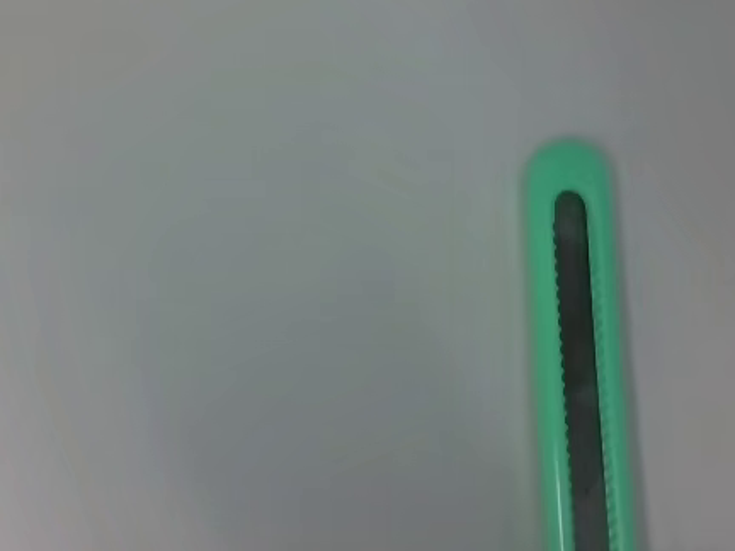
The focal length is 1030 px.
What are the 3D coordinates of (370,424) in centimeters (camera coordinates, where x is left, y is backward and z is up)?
(0.0, -18.8, -2.7)

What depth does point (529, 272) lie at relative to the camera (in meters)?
0.192

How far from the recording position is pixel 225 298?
0.187 m

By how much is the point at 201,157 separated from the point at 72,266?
31 millimetres

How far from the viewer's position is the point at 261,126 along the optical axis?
0.625 feet

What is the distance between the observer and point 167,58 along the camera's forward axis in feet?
0.621

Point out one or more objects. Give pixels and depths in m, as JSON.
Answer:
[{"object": "flat art knife", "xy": [579, 397], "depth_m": 0.189}]

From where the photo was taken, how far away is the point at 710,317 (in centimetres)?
19.8

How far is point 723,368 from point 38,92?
0.137 m

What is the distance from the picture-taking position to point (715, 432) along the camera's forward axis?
19.6 centimetres

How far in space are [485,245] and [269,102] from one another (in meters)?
0.048

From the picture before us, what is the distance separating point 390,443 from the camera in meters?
0.189

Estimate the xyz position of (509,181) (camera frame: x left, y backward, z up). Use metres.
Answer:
(-0.027, -0.195, 0.018)

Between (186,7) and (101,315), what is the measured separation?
0.195ft

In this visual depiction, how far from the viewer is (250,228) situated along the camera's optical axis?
18.9cm
